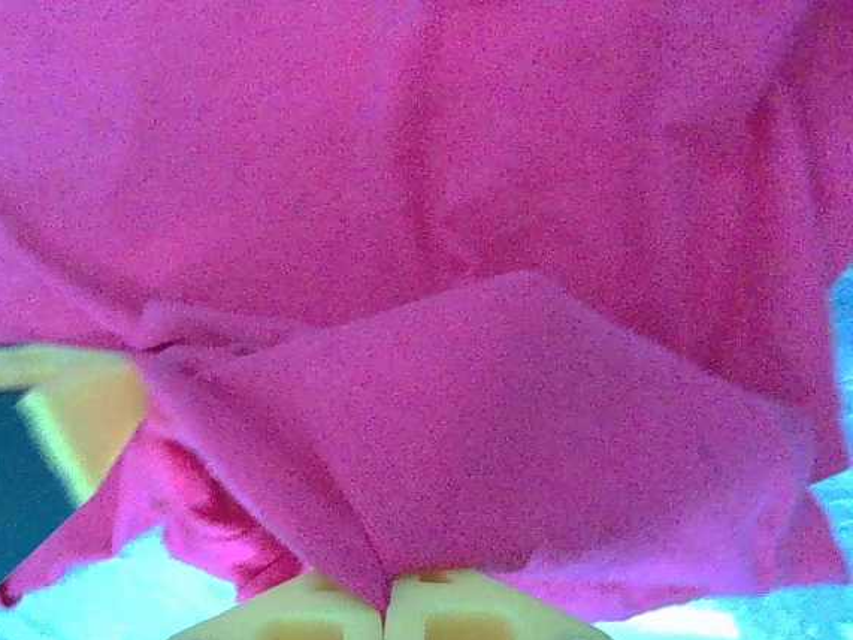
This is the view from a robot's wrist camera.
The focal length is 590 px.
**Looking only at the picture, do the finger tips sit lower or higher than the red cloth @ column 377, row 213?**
Lower.

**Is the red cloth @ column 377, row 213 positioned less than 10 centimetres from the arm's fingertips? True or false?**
False.

